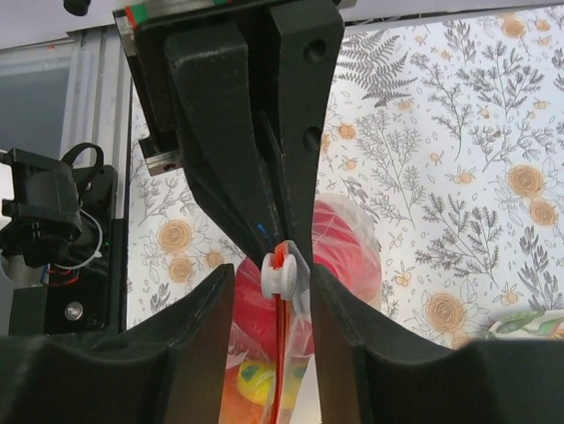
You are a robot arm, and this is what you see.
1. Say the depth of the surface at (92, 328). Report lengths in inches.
16.2 in
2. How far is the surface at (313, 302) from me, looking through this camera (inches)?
5.2 in
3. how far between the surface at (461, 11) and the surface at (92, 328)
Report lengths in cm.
66.1 cm
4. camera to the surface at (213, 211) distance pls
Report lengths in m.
0.185 m
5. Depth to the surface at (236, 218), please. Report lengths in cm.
17.1 cm
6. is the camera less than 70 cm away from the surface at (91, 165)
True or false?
True
